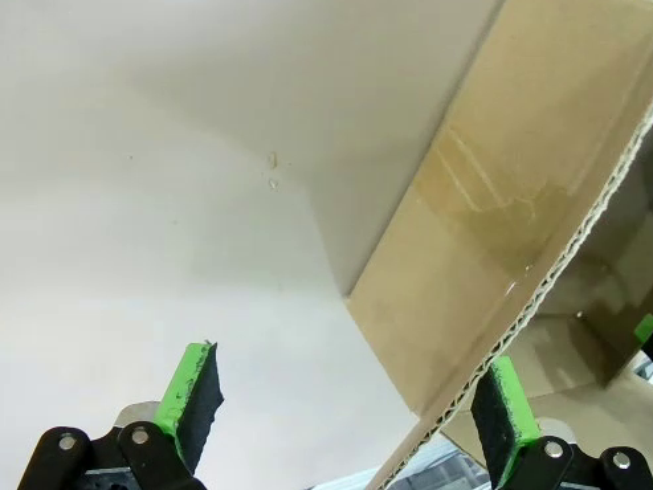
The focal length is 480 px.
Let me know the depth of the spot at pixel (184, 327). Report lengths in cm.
28.6 cm
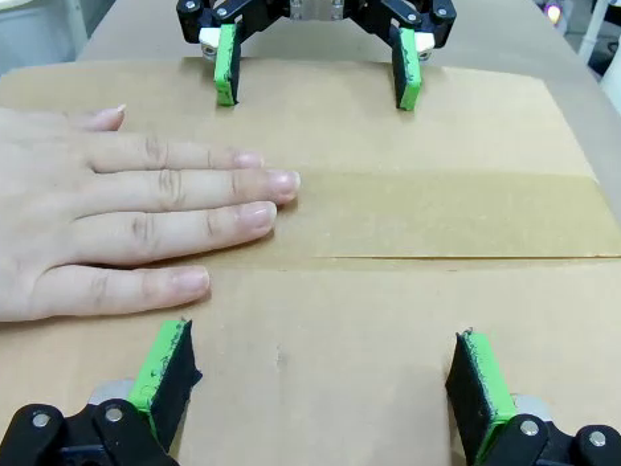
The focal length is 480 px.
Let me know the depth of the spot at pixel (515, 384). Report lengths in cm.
13.5 cm
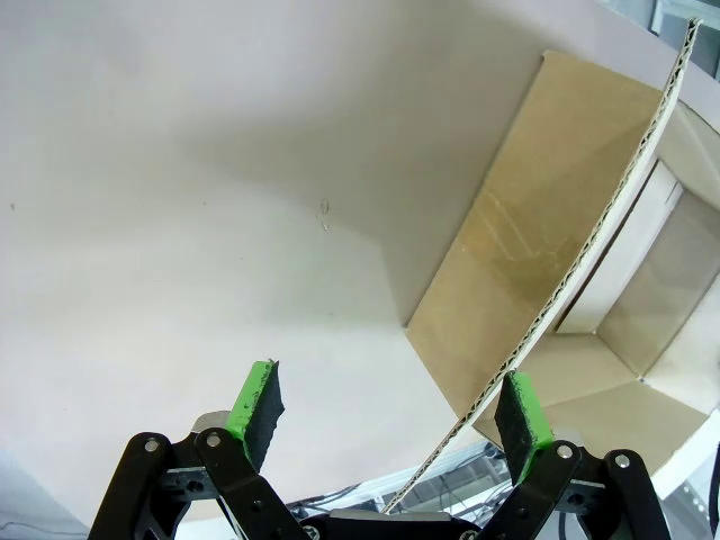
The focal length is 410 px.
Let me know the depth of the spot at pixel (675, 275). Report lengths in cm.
38.3 cm
